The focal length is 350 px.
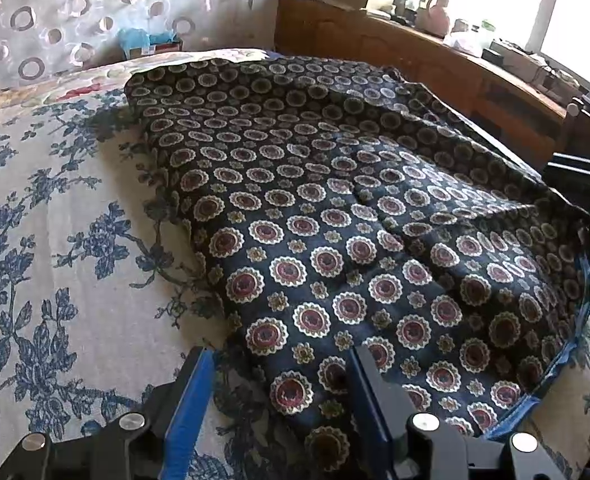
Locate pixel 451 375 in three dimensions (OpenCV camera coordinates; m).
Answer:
(0.066, 0.055, 0.126)

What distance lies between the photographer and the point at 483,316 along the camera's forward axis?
144mm

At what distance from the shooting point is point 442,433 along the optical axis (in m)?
0.066

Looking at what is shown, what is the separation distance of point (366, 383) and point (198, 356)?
0.051 metres

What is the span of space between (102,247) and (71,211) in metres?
0.041

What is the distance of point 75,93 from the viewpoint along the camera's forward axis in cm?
92.4

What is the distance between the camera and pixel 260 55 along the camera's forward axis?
1365 millimetres

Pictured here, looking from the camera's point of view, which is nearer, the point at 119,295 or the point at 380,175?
the point at 119,295

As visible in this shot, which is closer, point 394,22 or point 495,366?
point 495,366

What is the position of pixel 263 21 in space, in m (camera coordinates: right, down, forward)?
(-0.187, -1.422, 1.927)

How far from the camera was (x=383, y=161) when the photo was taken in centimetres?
23.6

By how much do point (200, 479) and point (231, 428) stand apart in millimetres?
21

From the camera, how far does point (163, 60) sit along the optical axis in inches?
46.72

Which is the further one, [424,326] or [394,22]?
[394,22]

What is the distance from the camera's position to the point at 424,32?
55.51 inches

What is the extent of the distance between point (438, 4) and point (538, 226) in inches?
67.53

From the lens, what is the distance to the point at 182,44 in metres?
1.589
